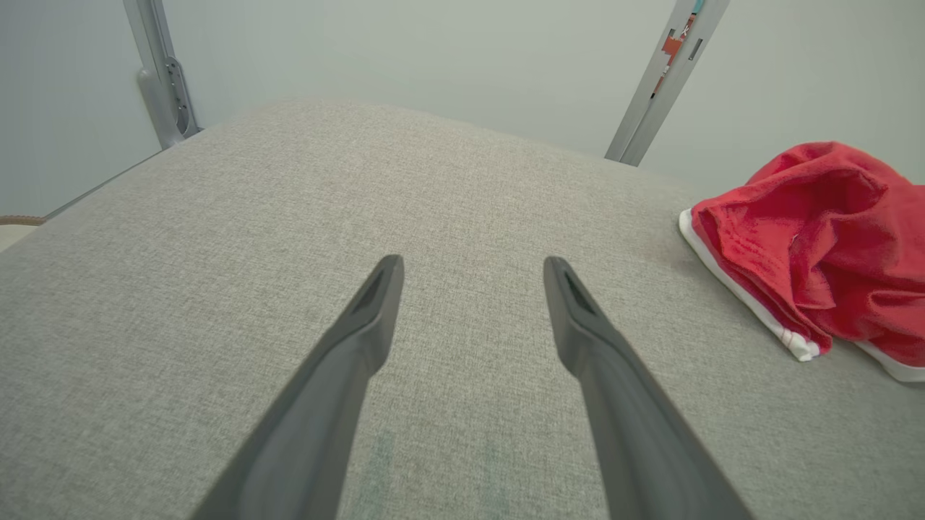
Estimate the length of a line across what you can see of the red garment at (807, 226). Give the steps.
Real size ~ 12.9 cm
Edges: (807, 144), (807, 339)
Apparent size = 339 - 144 = 195 px
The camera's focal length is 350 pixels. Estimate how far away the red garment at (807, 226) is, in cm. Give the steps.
Distance from the camera = focal length * real size / apparent size = 350 * 12.9 / 195 = 23.2 cm
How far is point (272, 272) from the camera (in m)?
0.205
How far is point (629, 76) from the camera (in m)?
0.635
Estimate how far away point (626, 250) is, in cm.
27.3
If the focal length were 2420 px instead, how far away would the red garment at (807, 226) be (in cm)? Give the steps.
Distance from the camera = focal length * real size / apparent size = 2420 * 12.9 / 195 = 160.1 cm
